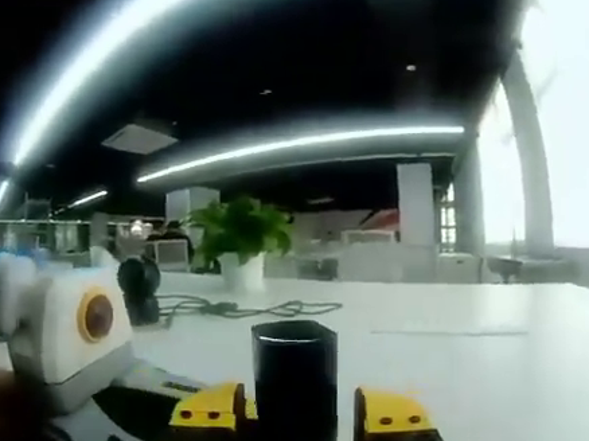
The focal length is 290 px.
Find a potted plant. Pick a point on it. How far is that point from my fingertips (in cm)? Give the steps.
Where the fingertips would meet: at (333, 367), depth ≈ 12.8 cm
Potted plant: at (241, 229), depth ≈ 83.4 cm
Forward = object depth − fingertip depth = 83.4 − 12.8 = 70.6 cm
Right of the fingertips ≈ -21.7 cm
Down from the fingertips ≈ -12.2 cm
Total distance = √(forward² + right² + down²) = √(70.6² + (-21.7)² + (-12.2)²) = 74.9 cm
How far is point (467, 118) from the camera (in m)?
3.23
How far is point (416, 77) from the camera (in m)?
2.52
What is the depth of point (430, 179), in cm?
447.0
